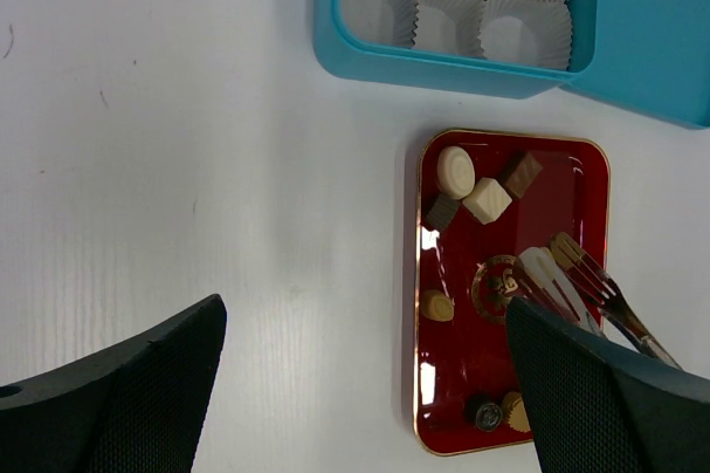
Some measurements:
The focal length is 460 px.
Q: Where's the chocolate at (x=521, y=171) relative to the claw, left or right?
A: Right.
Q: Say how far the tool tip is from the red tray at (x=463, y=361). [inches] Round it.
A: 9 in.
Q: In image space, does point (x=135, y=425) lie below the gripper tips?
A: Yes.
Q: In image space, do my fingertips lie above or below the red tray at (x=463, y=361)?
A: Above.
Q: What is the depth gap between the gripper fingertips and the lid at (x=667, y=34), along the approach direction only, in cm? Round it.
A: 32 cm.
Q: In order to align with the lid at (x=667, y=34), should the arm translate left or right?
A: Right.
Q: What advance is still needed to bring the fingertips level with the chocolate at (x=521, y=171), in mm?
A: 183 mm.
